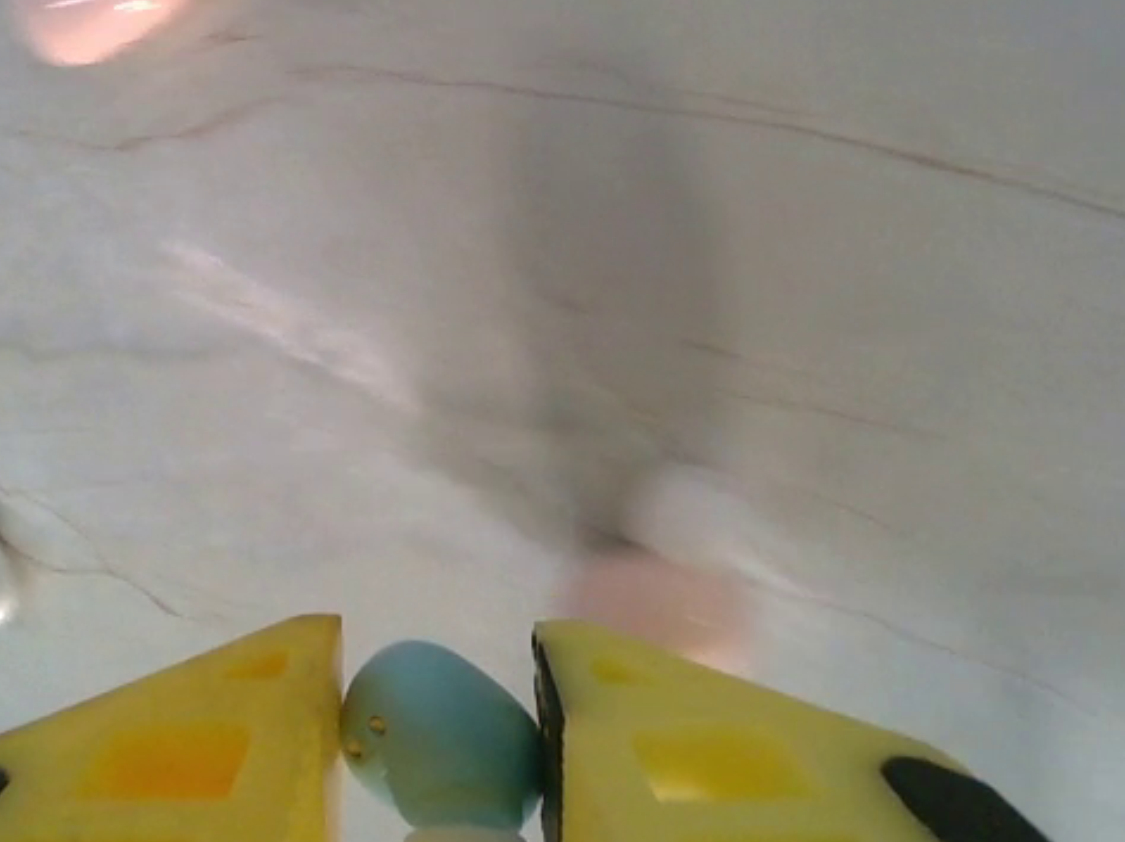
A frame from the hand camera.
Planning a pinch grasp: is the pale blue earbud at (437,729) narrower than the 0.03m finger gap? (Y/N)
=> Y
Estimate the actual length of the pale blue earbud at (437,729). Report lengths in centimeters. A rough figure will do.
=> 2
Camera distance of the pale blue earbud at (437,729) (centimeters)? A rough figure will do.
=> 8
